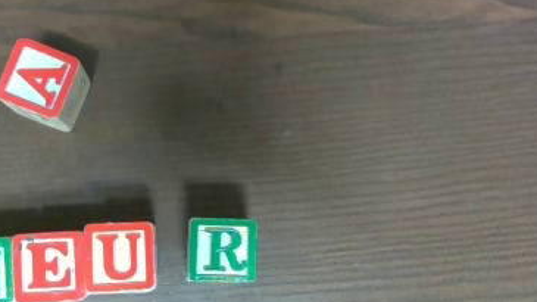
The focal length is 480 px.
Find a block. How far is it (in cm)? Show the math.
Pixel: (43, 89)
Edge pixels: (30, 119), (58, 50)
Size in pixels = sqrt((58 - 30)^2 + (119 - 50)^2) = 74 px
Physical size ≈ 3.3 cm
Distance = focal length * physical size / size in pixels = 480 * 3.3 / 74 = 21.4 cm
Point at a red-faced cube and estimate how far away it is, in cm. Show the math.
Pixel: (118, 242)
Edge pixels: (85, 259), (155, 257)
Size in pixels = sqrt((155 - 85)^2 + (259 - 257)^2) = 70 px
Physical size ≈ 3.0 cm
Distance = focal length * physical size / size in pixels = 480 * 3.0 / 70 = 20.6 cm
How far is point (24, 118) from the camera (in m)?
0.240
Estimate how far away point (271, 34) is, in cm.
25.2
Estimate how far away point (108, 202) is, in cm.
23.9
